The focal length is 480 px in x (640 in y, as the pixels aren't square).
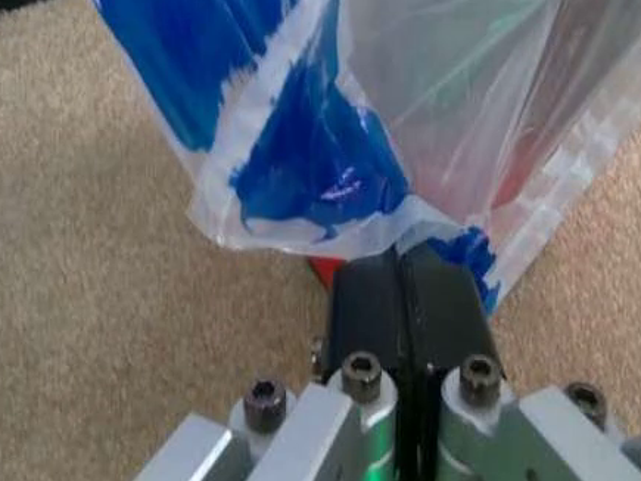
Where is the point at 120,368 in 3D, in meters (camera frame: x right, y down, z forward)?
(-0.138, 0.066, 0.339)

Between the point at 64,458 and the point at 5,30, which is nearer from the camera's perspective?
the point at 64,458

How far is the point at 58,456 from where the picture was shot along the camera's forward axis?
0.32 metres

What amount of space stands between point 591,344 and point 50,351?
378 mm

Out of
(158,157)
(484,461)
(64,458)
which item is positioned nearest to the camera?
(484,461)

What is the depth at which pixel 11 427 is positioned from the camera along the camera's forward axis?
0.33 metres

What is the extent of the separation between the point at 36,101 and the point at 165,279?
206 millimetres

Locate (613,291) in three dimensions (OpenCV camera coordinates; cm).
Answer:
(21.0, 2.7, 32.6)

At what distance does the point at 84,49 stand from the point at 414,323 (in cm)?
47.2

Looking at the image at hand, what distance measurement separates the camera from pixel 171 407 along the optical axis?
0.32 m

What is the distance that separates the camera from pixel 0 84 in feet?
1.53

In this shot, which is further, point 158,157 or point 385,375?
point 158,157

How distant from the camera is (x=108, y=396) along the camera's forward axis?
332 millimetres

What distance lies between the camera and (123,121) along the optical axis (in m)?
0.43

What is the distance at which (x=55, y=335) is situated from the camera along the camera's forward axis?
35.5 cm

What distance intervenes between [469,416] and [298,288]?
271 mm

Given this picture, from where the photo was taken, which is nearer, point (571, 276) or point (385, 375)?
point (385, 375)

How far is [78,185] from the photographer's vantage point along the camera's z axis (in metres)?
0.41

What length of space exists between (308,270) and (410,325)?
0.25 metres

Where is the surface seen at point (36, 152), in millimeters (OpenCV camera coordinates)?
(-245, -57, 430)

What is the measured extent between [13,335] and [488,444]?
374 mm

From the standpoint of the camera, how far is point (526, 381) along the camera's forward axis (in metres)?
0.31

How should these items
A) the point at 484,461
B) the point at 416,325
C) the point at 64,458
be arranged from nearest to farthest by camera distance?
the point at 484,461 → the point at 416,325 → the point at 64,458
